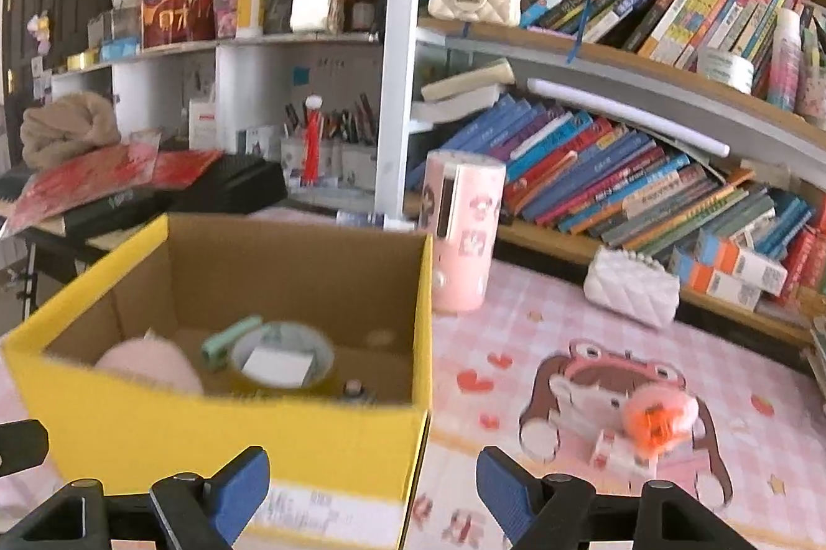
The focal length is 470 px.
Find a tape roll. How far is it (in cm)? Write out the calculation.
Pixel: (282, 361)
Edges: (228, 358), (334, 359)
Apparent size = √((334 - 228)² + (359 - 358)²) = 106 px
True size ≈ 7.9 cm
Distance = focal length · true size / apparent size = 470 · 7.9 / 106 = 35.0 cm
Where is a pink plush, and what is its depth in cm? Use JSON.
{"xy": [151, 361], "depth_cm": 27.9}
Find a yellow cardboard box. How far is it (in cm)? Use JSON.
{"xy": [213, 435], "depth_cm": 20.8}
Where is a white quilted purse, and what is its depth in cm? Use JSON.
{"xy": [630, 286], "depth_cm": 48.7}
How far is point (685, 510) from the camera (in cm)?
7.0
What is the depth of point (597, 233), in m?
0.635
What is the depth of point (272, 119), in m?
0.930
